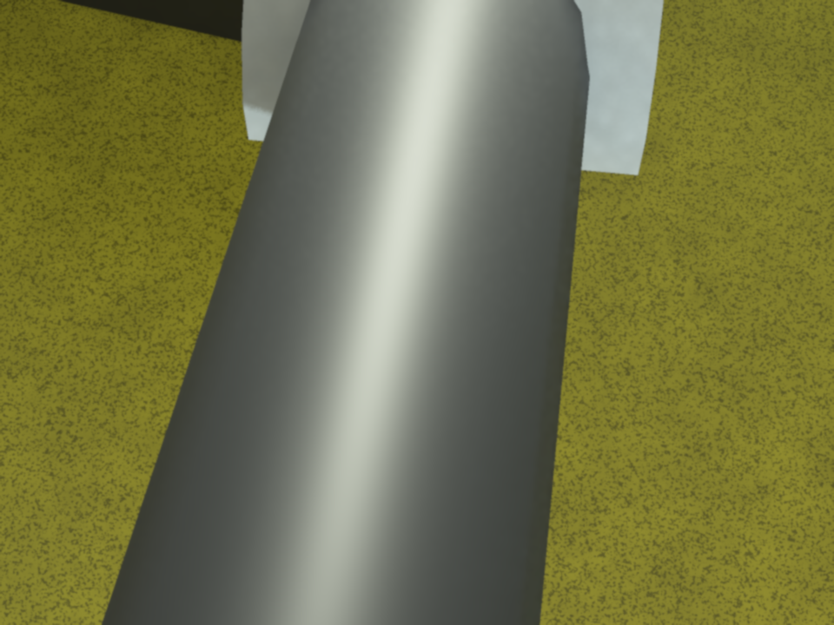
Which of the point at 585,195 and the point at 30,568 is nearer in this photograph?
the point at 30,568

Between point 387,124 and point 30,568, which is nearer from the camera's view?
point 387,124

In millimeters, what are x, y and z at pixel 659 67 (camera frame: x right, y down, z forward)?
(230, -232, 2065)

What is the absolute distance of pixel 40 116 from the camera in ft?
6.604

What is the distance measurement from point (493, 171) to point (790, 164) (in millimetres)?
1682

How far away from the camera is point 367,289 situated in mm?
317

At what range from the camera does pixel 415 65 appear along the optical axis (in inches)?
14.75

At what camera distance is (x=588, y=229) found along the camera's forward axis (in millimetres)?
1952

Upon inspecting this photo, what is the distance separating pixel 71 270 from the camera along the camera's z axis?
6.277 ft

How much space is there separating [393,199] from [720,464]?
1.505 metres

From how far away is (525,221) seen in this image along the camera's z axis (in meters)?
0.352

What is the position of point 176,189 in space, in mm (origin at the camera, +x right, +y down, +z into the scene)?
(-217, -111, 1967)

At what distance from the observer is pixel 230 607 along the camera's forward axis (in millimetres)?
261

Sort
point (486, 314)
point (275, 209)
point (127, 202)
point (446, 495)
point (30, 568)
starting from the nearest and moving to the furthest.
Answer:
1. point (446, 495)
2. point (486, 314)
3. point (275, 209)
4. point (30, 568)
5. point (127, 202)

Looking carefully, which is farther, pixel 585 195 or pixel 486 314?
pixel 585 195

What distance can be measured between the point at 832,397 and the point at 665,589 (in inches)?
9.52

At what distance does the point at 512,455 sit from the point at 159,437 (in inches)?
60.23

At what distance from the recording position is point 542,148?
37.5 centimetres

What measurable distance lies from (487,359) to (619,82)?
135 millimetres

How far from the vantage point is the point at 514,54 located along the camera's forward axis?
1.276ft

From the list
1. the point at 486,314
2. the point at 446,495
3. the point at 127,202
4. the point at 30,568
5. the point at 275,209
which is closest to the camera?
the point at 446,495

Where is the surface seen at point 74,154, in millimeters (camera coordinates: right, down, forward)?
(-312, -144, 1988)

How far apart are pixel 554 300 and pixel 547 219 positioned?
18 mm
